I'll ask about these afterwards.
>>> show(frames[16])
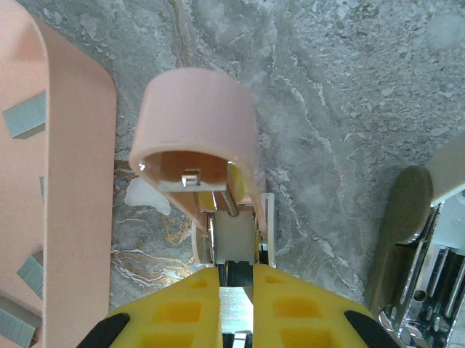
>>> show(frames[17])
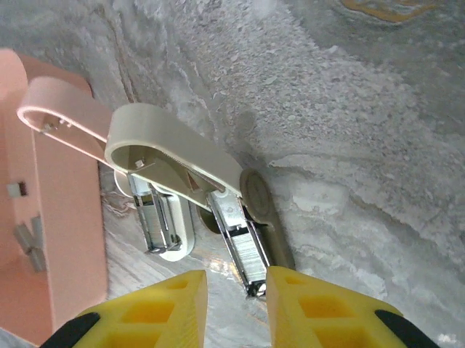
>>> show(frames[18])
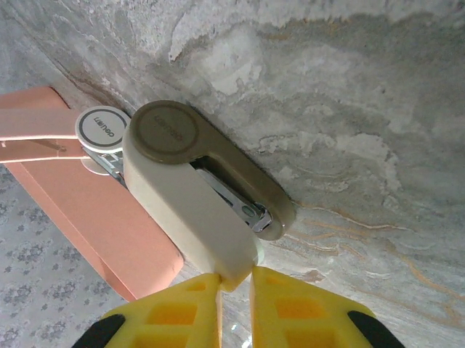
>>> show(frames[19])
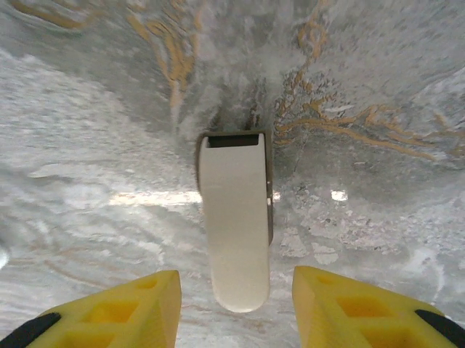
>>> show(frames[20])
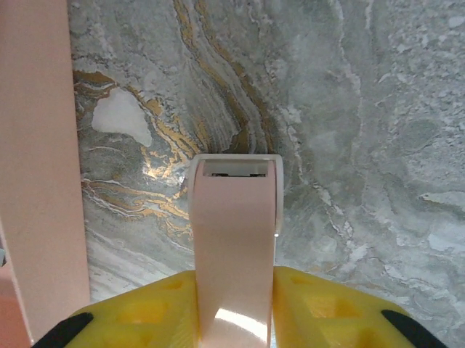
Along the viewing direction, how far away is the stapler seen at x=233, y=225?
7.5 cm
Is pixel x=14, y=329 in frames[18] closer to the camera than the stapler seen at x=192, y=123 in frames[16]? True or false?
false
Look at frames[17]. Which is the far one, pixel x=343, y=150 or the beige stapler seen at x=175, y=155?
pixel x=343, y=150
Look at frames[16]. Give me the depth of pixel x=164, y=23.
11.5 cm
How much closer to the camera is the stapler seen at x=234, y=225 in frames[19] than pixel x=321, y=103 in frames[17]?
2.8 cm
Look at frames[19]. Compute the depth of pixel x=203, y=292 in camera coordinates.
16.8 cm
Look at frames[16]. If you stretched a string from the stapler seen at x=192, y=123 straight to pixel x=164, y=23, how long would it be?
9.1 cm
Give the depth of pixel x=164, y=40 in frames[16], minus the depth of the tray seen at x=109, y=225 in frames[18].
-7.2 cm
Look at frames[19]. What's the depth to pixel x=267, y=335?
18.3 cm
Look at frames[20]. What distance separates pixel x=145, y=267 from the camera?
13.0 cm
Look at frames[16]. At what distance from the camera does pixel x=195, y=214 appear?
8.0 cm
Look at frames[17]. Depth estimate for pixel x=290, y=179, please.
13.5 cm
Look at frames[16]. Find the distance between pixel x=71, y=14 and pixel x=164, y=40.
4.5 cm
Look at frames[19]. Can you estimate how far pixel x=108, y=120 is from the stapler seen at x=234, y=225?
7.1 cm
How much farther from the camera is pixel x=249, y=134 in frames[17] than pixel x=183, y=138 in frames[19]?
2.1 cm
